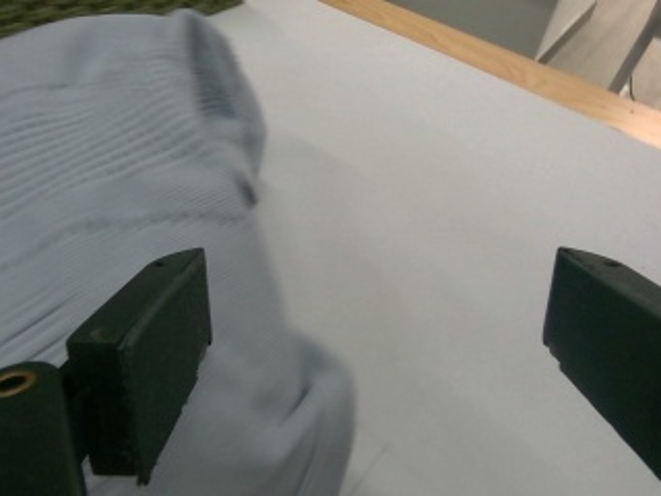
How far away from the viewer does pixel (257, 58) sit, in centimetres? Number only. 36.8
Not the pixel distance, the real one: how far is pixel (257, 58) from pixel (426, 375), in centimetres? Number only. 28.9
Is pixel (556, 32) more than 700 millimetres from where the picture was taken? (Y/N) Y
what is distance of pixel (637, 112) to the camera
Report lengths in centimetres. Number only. 39.0
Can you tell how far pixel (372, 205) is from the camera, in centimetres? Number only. 26.7
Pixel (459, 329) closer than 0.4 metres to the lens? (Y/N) Y
